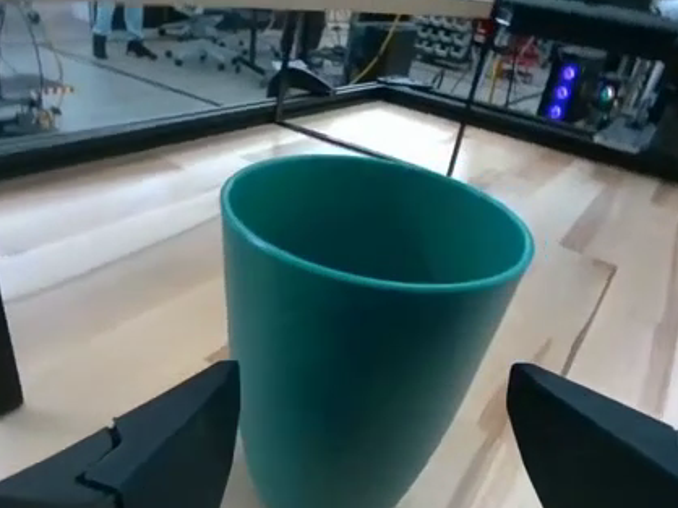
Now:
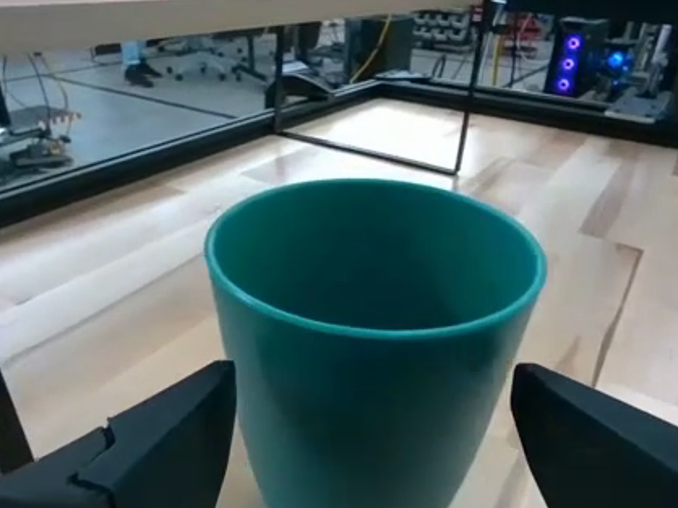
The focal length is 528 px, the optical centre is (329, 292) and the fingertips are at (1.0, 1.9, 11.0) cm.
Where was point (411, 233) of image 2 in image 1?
[410, 212]
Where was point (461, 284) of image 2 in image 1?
[451, 260]
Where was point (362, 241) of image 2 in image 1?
[363, 213]
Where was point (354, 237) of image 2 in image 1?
[356, 209]
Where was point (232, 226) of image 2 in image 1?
[248, 183]
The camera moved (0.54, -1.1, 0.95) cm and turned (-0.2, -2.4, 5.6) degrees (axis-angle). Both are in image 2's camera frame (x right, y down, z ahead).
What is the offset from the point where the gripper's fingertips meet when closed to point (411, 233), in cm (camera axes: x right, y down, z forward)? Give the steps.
In image 1: (410, 212)
Lens distortion: small
With the camera's turn undone = (410, 212) rotated by (0.2, 2.4, -5.6) degrees = (424, 201)
Disparity in y = 201 - 233 = -32 px
Pixels from centre = 201 - 292 = -91 px
Depth = (focal length × move down - pixels from centre × move ahead) / disparity = (528 × (-1.1) - (-91) × 0.95) / (-32) = (-580.8 - (-86.45)) / (-32) = -494.35 / (-32) = 15.4 cm
Right of the camera = (x - centre x) × depth / focal length = (411 - 329) × 15.4 / 528 = 2.4 cm
Down from the camera = (y - centre y) × depth / focal length = (233 - 292) × 15.4 / 528 = -1.7 cm
From the fingertips = (right, down, depth) - fingertips = (2.4, -1.7, 15.4) - (1.0, 1.9, 11.0) = (1.4, -3.6, 4.4) cm
If I closed now, would that point be between the fingertips? no
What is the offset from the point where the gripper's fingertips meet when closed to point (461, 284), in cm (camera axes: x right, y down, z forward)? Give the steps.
In image 1: (451, 260)
Lens distortion: small
With the camera's turn undone = (451, 260) rotated by (0.2, 2.4, -5.6) degrees = (471, 245)
Disparity in y = 245 - 284 = -39 px
Pixels from centre = 245 - 292 = -47 px
Depth = (focal length × move down - pixels from centre × move ahead) / disparity = (528 × (-1.1) - (-47) × 0.95) / (-39) = (-580.8 - (-44.65)) / (-39) = -536.15 / (-39) = 13.7 cm
Right of the camera = (x - centre x) × depth / focal length = (461 - 329) × 13.7 / 528 = 3.4 cm
Down from the camera = (y - centre y) × depth / focal length = (284 - 292) × 13.7 / 528 = -0.2 cm
From the fingertips = (right, down, depth) - fingertips = (3.4, -0.2, 13.7) - (1.0, 1.9, 11.0) = (2.4, -2.1, 2.7) cm
If I closed now, would that point be between the fingertips? no
